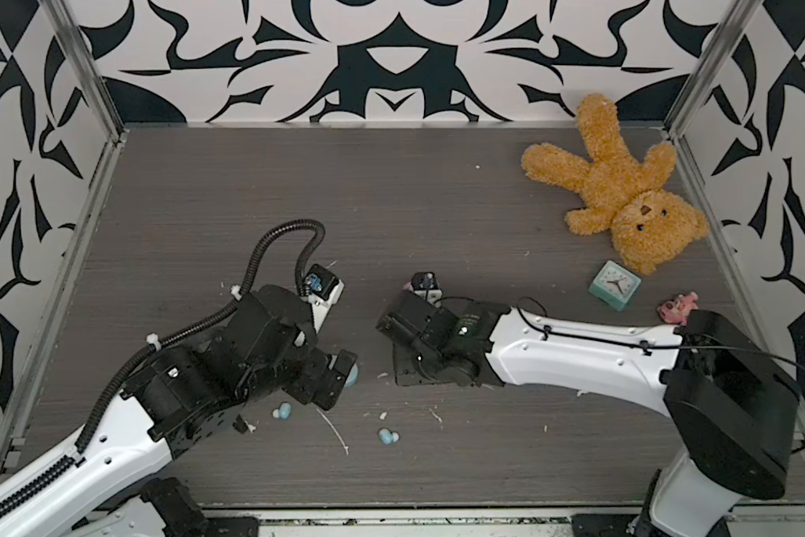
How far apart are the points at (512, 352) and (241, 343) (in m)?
0.260
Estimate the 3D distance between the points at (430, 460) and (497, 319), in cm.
32.9
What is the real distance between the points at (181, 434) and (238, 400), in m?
0.057
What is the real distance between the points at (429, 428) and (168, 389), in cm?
46.3
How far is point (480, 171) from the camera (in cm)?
117.3
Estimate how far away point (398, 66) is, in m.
1.182
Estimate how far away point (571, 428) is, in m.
0.858
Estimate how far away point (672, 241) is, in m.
0.976
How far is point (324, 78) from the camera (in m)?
1.203
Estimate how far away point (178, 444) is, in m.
0.517
